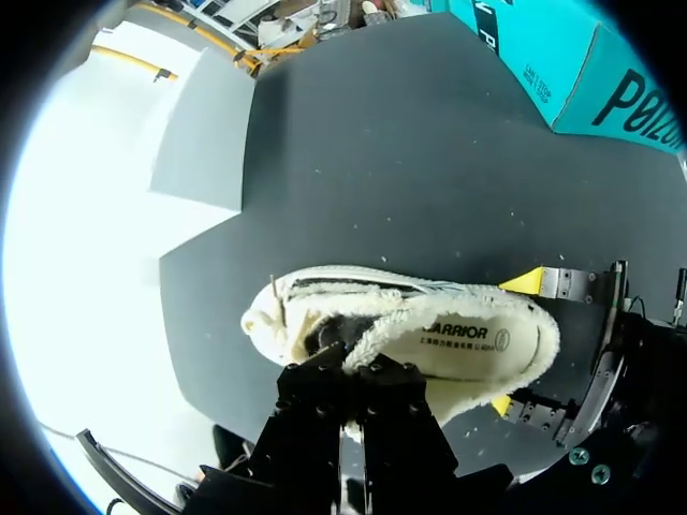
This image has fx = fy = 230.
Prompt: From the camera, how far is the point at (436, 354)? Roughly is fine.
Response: Approx. 0.15 metres.

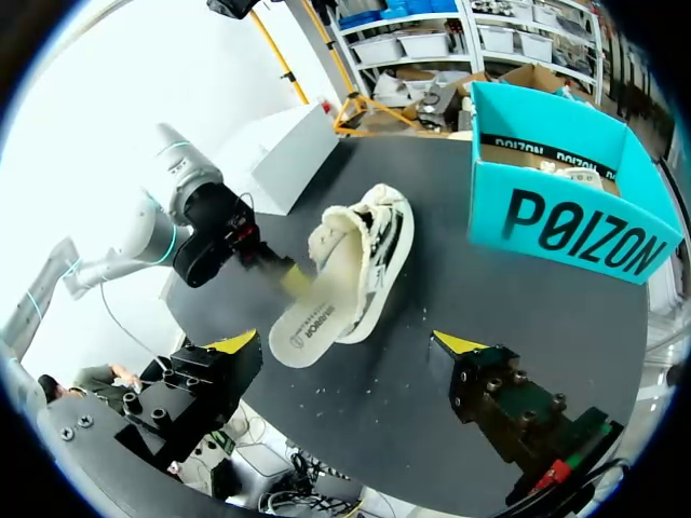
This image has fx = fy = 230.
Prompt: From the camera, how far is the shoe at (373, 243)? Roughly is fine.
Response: Approx. 0.27 metres.

